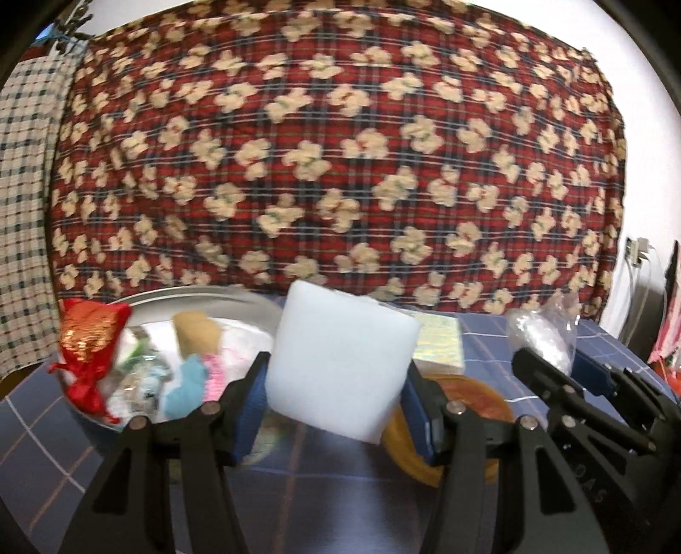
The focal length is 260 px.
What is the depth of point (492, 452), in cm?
6.0
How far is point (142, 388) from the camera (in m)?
0.178
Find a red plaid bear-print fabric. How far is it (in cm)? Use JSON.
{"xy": [433, 154], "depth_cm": 39.1}
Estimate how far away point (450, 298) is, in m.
0.509
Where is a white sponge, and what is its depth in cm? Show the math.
Location: (341, 353)
Endpoints: (274, 342), (404, 381)
Size in the image = sqrt((404 - 274)^2 + (381 - 342)^2) = 136 px
Real size: about 5.3 cm
Depth = focal length * real size / size in the image = 260 * 5.3 / 136 = 10.1 cm
